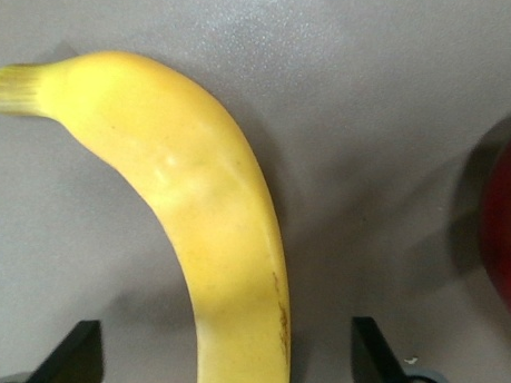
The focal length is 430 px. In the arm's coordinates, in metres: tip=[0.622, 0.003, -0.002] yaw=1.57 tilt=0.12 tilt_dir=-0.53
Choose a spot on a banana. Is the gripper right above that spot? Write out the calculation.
Banana: at (218, 262)
Going straight down, the gripper lands at: (229, 329)
Gap right in the picture: about 0.002 m
Gap up in the picture: about 0.039 m
Picture right, in the arm's axes = (cos(yaw), sin(yaw)) = (cos(1.57), sin(1.57)) = (0.001, 1.000)
Picture up, in the arm's axes = (-sin(yaw), cos(yaw)) = (-1.000, 0.001)
Move = gap right * picture right + gap up * picture up = 0.002 * (0.001, 1.000) + 0.039 * (-1.000, 0.001) = (-0.039, 0.002) m
Goal = tip + move = (0.622, 0.003) + (-0.039, 0.002) = (0.583, 0.005) m
Length of the move = sqrt((-0.039)^2 + 0.002^2) = 0.039 m
Lined up (within 0.02 m)? 0.039 >= 0.02, so no
